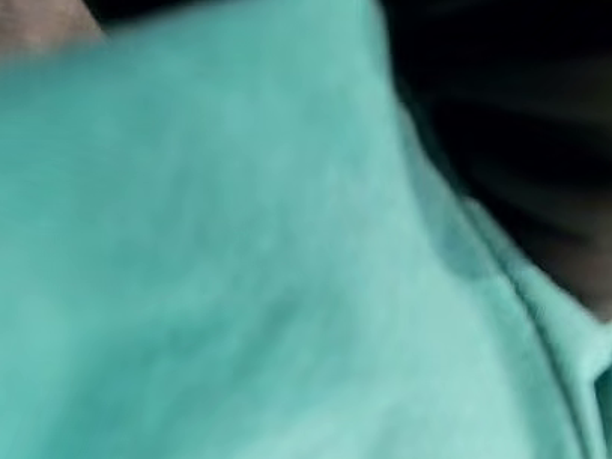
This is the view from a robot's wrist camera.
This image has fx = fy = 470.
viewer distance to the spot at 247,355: 7.0 centimetres.
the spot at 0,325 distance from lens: 6.2 centimetres.
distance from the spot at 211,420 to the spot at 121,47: 5.2 centimetres.
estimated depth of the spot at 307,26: 7.1 centimetres.
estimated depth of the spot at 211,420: 6.7 centimetres.
